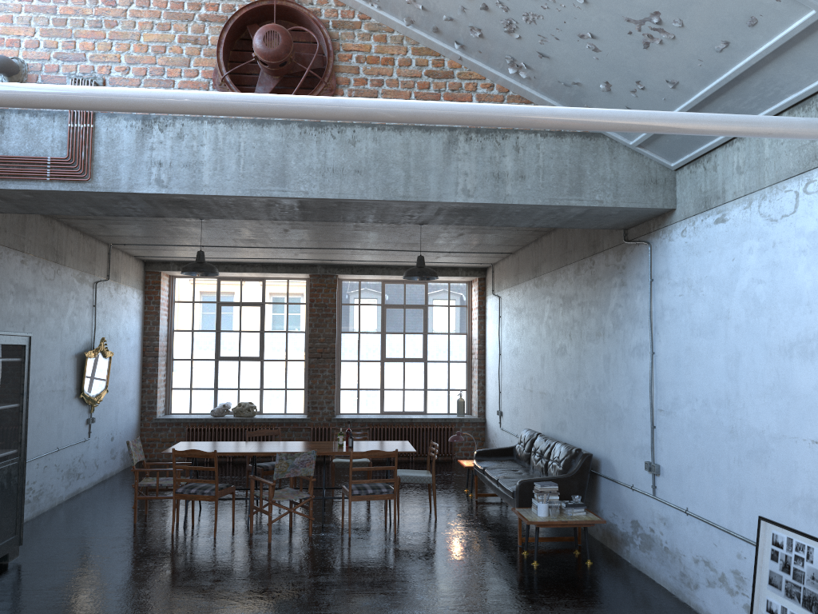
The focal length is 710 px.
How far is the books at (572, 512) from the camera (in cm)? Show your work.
Edges: (562, 512), (586, 512)
Physical size ~ 24.8 cm
Apparent size = 586 - 562 = 24 px
Depth = focal length * physical size / apparent size = 710 * 24.8 / 24 = 733.7 cm
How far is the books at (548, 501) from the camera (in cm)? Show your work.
Edges: (531, 501), (559, 501)
Physical size ~ 29.5 cm
Apparent size = 559 - 531 = 28 px
Depth = focal length * physical size / apparent size = 710 * 29.5 / 28 = 748.0 cm
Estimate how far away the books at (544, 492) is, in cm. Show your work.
Edges: (533, 492), (558, 491)
Physical size ~ 27.0 cm
Apparent size = sqrt((558 - 533)**2 + (492 - 491)**2) = 25 px
Depth = focal length * physical size / apparent size = 710 * 27.0 / 25 = 766.8 cm
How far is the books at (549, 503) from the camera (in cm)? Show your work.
Edges: (531, 502), (561, 502)
Physical size ~ 31.1 cm
Apparent size = 561 - 531 = 30 px
Depth = focal length * physical size / apparent size = 710 * 31.1 / 30 = 736.0 cm
